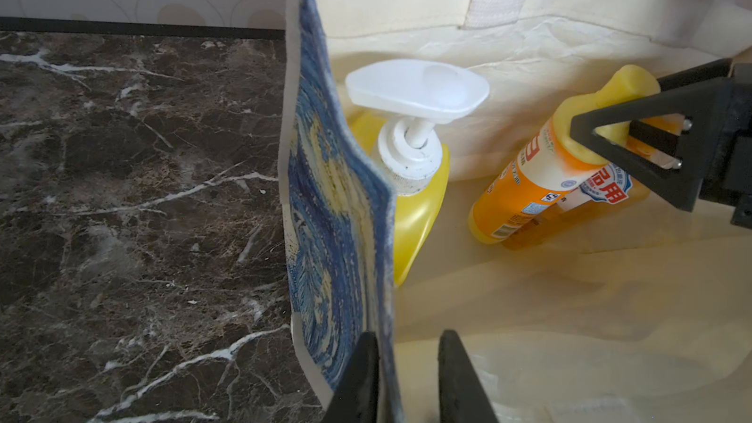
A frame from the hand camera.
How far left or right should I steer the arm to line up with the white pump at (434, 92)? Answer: 1.0 centimetres to the right, more or less.
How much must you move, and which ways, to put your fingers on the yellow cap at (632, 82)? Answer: Shift 14.1 centimetres to the right, 4.4 centimetres up and 13.7 centimetres forward.
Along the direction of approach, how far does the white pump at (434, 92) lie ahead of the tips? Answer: Roughly 5.6 centimetres.
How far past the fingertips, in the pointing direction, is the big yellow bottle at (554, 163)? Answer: Something like 15.3 centimetres.
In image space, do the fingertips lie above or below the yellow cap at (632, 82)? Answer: In the picture, the fingertips are below the yellow cap at (632, 82).
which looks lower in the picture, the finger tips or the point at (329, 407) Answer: In the picture, the point at (329, 407) appears lower than the finger tips.
